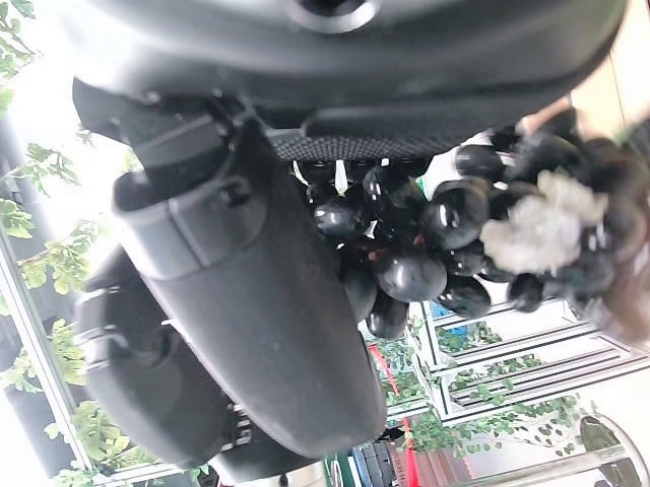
Compute the depth of pixel (637,115) in camera coordinates. [metres] Round it.
=> 0.37
Compute the depth of pixel (615,176) in camera coordinates. [metres] Round it.
=> 0.11
Compute the depth of pixel (333,240) in camera coordinates. [metres] Round it.
=> 0.11
Compute the depth of pixel (291,70) in camera coordinates. [metres] Round it.
=> 0.05
